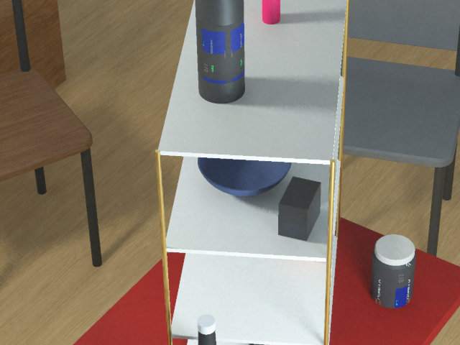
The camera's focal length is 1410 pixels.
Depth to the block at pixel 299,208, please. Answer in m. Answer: approx. 2.28 metres
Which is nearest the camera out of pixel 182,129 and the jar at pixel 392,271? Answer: pixel 182,129
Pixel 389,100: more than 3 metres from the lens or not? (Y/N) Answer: Y
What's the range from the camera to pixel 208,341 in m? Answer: approx. 2.36 metres
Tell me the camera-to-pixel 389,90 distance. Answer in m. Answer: approx. 3.93 metres
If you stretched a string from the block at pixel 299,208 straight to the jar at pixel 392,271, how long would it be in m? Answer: approx. 0.49 metres
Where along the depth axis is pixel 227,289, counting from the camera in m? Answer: approx. 2.53 metres
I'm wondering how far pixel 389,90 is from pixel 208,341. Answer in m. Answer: approx. 1.72 metres
